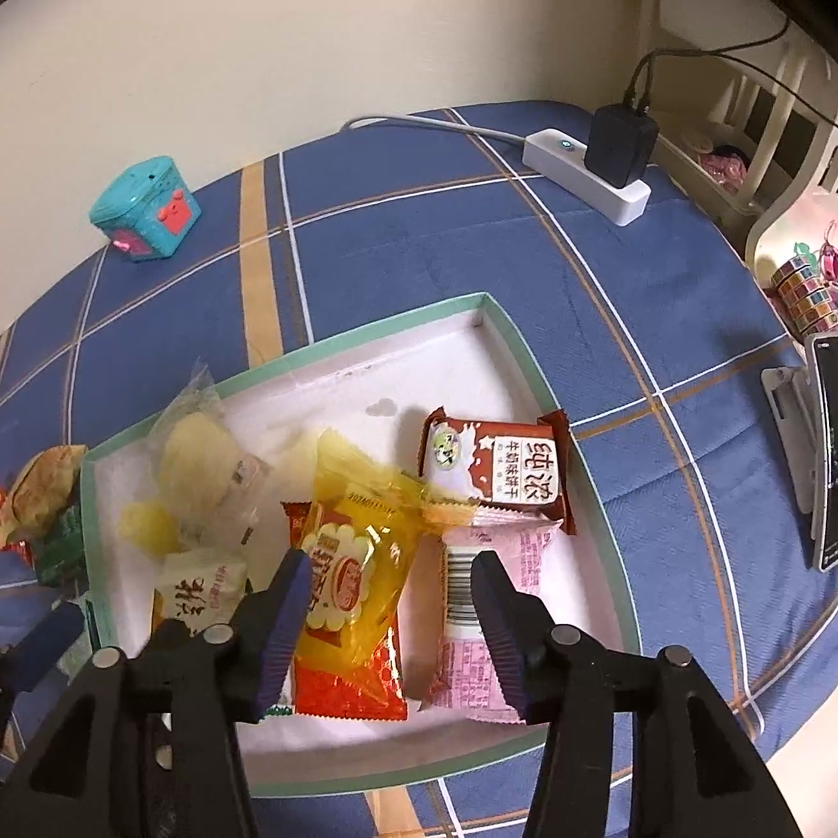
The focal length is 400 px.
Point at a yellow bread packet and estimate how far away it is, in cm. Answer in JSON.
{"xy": [364, 525], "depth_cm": 14.5}
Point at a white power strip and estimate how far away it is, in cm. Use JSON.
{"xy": [554, 152], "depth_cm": 24.2}
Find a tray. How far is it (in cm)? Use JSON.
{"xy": [371, 382], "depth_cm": 23.0}
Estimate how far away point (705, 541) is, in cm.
17.4
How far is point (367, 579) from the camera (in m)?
0.141
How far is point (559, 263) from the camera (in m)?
0.238
